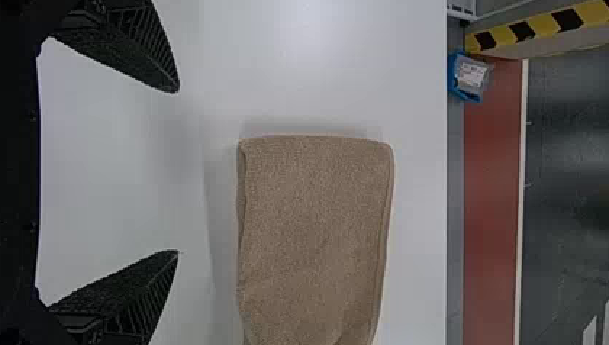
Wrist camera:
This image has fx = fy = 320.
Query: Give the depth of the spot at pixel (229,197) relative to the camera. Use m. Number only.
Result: 0.28
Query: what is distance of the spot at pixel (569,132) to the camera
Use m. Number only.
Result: 3.19
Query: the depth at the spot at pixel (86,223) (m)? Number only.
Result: 0.22
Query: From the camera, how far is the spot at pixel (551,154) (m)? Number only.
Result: 2.95
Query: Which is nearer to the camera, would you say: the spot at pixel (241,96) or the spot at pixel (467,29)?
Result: spot at pixel (241,96)
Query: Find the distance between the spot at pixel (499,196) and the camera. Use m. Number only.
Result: 2.38
